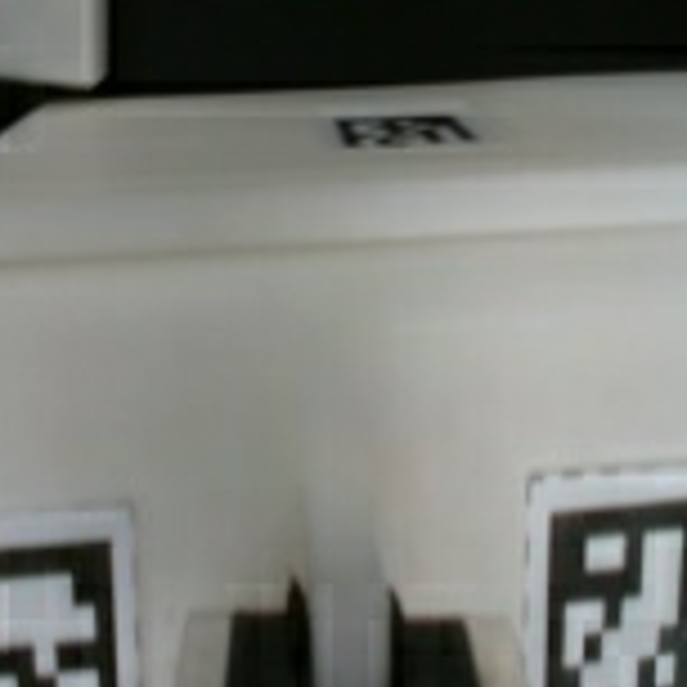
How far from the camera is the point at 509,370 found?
0.11m

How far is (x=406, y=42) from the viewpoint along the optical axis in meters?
0.14

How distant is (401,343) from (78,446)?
50 mm

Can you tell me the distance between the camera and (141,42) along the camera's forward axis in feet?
0.43

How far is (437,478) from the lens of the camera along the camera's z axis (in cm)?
11.3

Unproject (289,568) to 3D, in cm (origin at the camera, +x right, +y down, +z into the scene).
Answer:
(-0.9, 2.0, 11.3)

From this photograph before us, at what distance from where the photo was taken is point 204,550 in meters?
0.11

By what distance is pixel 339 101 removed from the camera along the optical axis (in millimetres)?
132

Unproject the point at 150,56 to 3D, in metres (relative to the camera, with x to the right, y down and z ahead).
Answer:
(-0.036, -0.030, 0.130)

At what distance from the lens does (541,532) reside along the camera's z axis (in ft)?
0.38

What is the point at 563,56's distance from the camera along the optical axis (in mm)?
140

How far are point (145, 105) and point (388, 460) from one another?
59mm

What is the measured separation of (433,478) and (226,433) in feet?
0.11

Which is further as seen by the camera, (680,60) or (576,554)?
(680,60)

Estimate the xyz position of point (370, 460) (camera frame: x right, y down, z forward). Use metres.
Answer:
(0.004, 0.010, 0.112)

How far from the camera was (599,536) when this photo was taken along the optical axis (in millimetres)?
117

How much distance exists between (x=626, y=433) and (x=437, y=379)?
30 mm

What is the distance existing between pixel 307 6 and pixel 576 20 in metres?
0.05

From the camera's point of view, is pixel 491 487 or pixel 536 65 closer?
pixel 491 487

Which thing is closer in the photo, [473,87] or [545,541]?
[545,541]
